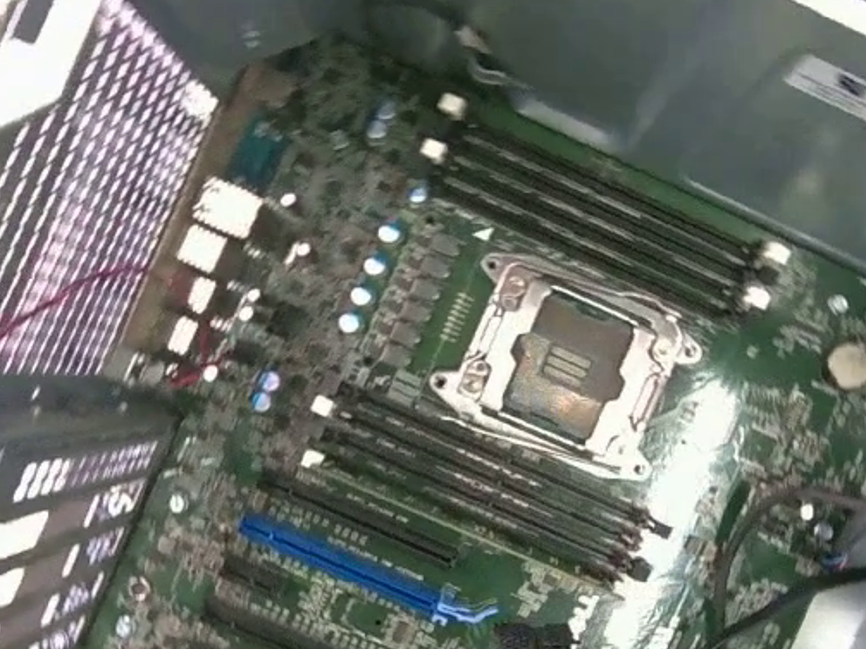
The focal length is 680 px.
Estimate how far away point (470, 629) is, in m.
0.302
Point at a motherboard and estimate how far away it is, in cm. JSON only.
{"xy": [500, 372], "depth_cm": 29.4}
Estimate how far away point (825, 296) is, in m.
0.306
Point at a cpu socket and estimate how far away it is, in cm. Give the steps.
Pixel: (574, 355)
Opposite edges: (536, 448), (596, 283)
Span in the image = sqrt((596 - 536)^2 + (448 - 283)^2) = 176 px
Physical span ≈ 7.8 cm
Depth = focal length * physical span / span in the image = 680 * 7.8 / 176 = 30.1 cm
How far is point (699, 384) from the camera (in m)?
0.303
